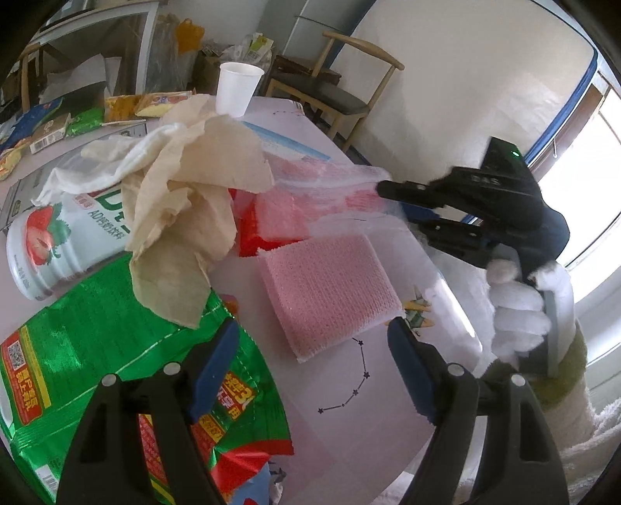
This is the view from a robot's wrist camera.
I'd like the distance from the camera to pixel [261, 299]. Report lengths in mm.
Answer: 177 mm
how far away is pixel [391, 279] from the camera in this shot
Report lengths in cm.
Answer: 24.2 cm
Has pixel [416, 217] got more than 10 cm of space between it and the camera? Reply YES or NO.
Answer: YES
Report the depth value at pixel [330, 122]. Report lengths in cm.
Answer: 148.5 cm
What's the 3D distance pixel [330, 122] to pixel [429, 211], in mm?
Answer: 1593 mm
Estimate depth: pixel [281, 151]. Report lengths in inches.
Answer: 9.2 in
